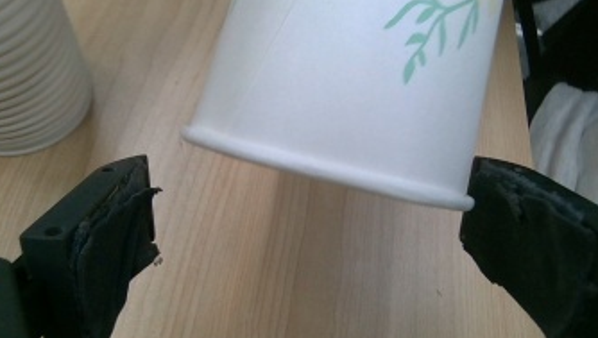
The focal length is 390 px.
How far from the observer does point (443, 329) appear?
0.190m

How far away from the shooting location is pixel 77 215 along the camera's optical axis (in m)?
0.067

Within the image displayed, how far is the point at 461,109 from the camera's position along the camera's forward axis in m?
0.072

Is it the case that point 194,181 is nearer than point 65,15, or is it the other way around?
point 65,15

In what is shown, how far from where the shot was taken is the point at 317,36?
0.249ft

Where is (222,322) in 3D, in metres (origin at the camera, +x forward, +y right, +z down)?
(0.166, -0.033, 0.067)

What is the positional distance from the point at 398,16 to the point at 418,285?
6.05 inches

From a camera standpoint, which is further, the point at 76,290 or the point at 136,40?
the point at 136,40

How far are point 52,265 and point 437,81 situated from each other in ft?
0.256

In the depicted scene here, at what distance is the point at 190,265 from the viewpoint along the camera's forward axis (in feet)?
0.567

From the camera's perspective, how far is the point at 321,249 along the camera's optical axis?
0.630 feet

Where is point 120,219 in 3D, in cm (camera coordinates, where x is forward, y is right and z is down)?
(7.7, -3.7, 1.0)

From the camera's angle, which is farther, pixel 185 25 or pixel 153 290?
pixel 185 25

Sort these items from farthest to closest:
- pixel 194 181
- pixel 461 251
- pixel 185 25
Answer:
pixel 185 25 > pixel 461 251 > pixel 194 181

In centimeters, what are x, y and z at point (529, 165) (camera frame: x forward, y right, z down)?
(25.1, 14.2, -0.2)

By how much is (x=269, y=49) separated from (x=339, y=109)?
0.062 ft

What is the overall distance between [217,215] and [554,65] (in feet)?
0.922

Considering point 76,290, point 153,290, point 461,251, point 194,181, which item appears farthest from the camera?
point 461,251

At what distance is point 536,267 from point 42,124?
0.190 metres

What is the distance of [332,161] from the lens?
0.246 ft

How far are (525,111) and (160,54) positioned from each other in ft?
0.781

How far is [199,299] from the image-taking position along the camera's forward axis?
0.168m

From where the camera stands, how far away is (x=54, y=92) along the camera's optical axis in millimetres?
161
